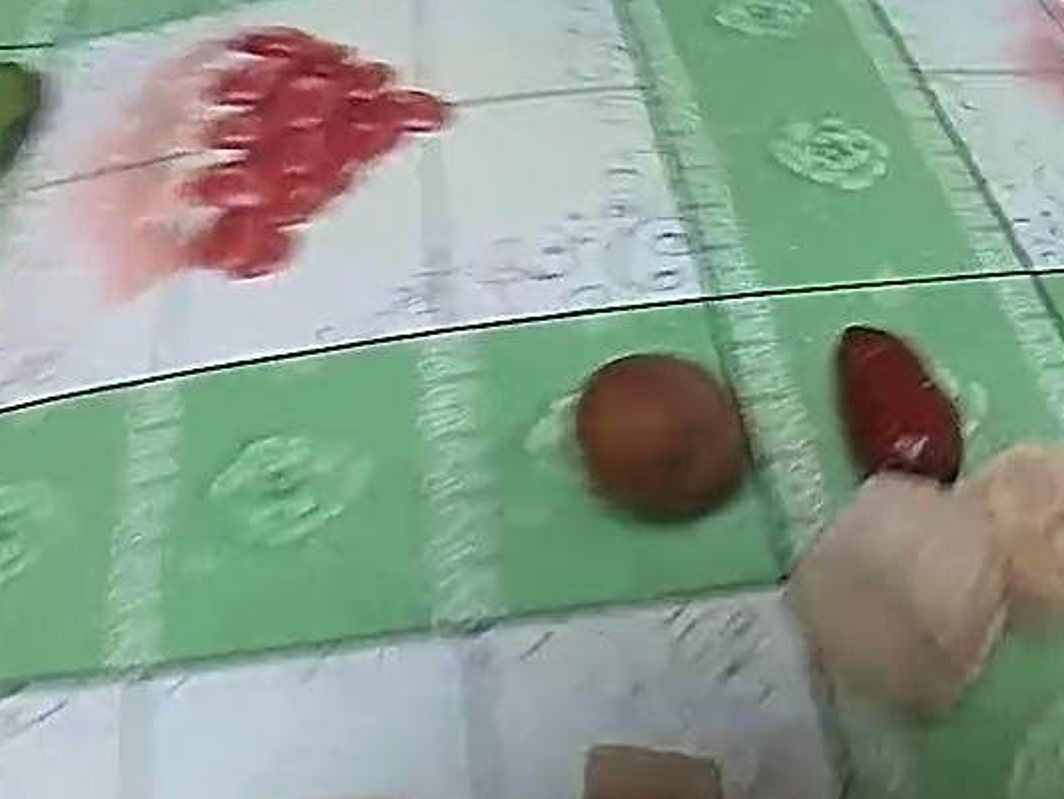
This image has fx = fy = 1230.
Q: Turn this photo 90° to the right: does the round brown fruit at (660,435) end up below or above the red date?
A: Above
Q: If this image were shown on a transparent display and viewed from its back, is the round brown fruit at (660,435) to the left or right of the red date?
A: Right
